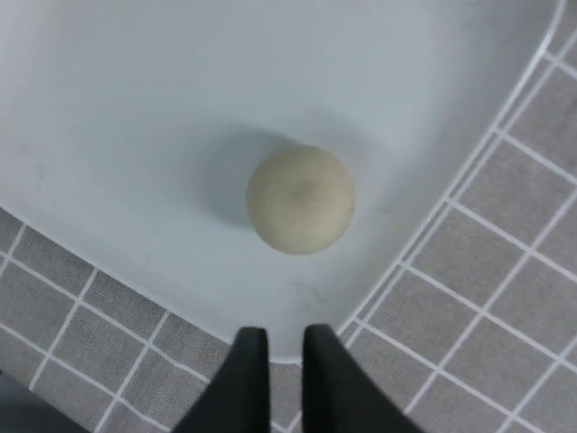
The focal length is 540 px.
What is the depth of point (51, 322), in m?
0.330
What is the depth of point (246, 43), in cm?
26.8
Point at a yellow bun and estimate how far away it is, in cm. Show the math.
Pixel: (300, 196)
Edge pixels: (250, 218), (353, 183)
Apparent span = sqrt((353 - 250)**2 + (218 - 183)**2) = 109 px
Physical span ~ 5.1 cm
Distance from the camera = focal length * physical span / apparent span = 540 * 5.1 / 109 = 25.3 cm
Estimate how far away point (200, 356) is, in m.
0.099
